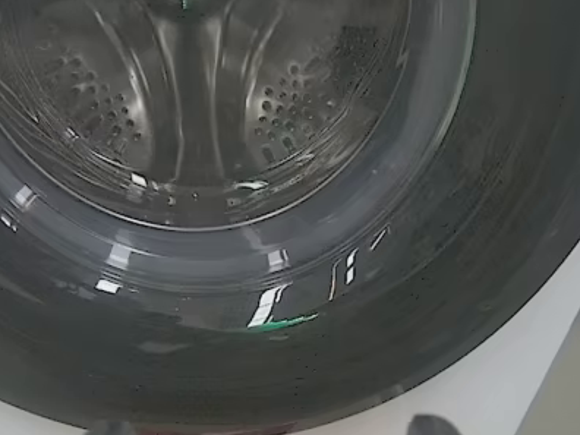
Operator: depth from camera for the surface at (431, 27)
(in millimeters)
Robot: 432 millimeters
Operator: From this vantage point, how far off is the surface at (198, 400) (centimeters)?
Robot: 47 centimeters
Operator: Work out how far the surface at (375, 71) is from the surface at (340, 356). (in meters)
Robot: 0.18 meters
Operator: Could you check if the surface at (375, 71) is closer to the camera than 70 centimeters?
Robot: Yes
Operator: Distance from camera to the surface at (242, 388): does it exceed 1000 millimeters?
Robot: No
